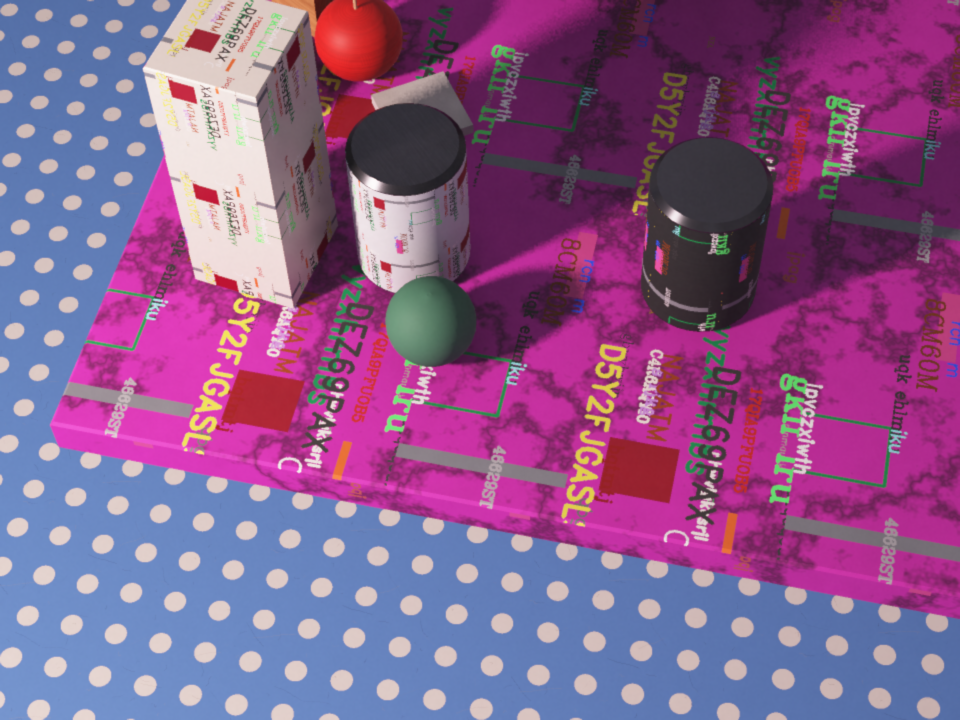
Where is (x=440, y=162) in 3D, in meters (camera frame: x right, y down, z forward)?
(-0.024, -0.119, 1.106)

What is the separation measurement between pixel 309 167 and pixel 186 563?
1002 mm

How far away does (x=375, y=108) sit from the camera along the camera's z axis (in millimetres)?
1277

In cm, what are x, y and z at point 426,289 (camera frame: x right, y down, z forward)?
(-3.3, -4.3, 111.9)

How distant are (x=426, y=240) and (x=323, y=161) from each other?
0.279 ft

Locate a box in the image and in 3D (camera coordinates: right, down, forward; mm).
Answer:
[245,144], at (-135, -124, 1055)

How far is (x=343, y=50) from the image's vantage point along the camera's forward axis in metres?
1.252

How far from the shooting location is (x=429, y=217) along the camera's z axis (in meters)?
1.119

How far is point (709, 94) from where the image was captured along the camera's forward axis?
4.196 ft

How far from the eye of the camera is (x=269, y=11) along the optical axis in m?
1.054

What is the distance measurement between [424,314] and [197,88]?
196 mm

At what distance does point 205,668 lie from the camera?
77.72 inches

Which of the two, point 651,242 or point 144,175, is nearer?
point 651,242

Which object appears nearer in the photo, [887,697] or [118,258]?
[887,697]

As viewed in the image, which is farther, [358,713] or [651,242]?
[358,713]

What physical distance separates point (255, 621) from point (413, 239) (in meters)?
0.965

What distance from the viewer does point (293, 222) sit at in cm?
113.4

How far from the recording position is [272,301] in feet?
3.886

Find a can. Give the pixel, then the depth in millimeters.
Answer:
[409,194], 1097 millimeters
